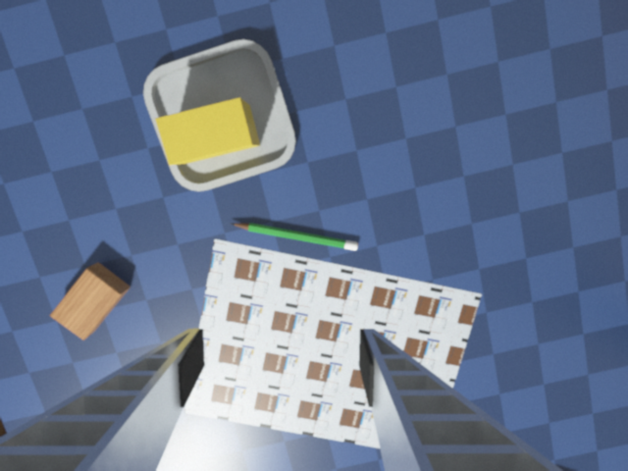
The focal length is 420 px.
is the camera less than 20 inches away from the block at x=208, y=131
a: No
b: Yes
b
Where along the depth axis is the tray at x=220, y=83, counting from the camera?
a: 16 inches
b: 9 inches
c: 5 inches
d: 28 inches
a
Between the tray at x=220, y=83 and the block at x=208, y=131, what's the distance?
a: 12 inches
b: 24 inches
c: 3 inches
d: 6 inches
c
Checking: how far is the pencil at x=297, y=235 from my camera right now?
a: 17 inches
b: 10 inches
a
